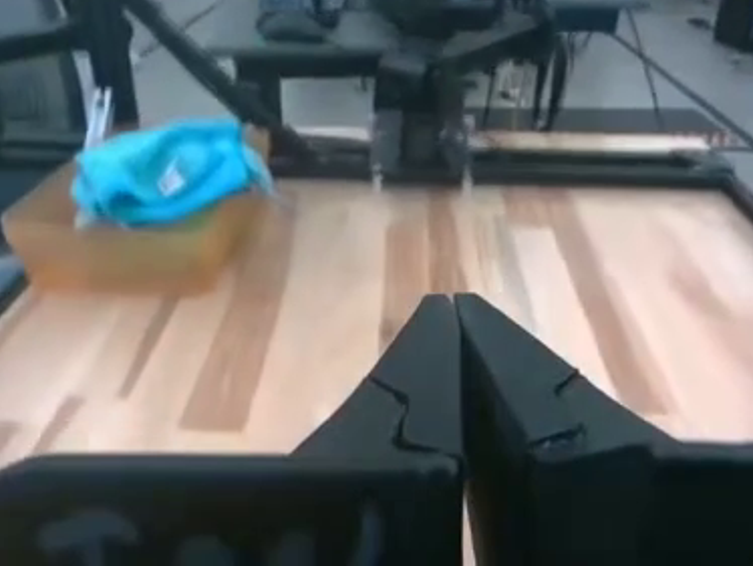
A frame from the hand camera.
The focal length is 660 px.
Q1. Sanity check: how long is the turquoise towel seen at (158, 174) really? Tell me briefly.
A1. around 16.1 cm

